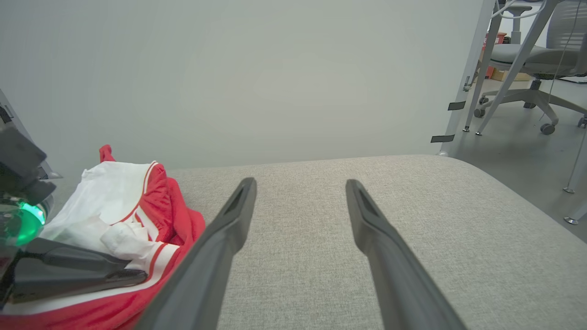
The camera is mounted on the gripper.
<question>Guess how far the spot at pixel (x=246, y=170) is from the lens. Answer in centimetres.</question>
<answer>38.4 centimetres.</answer>
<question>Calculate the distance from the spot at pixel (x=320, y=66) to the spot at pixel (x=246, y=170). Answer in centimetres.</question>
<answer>About 30.6 centimetres, straight-line.</answer>
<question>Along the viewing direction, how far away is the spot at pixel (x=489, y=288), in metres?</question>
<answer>Somewhere near 0.184 metres.</answer>
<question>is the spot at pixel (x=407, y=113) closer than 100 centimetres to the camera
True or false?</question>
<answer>True.</answer>
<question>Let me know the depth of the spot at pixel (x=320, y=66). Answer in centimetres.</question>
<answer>Roughly 51.5 centimetres from the viewpoint.</answer>
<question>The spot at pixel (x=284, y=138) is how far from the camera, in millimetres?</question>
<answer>I'd estimate 609 millimetres.</answer>
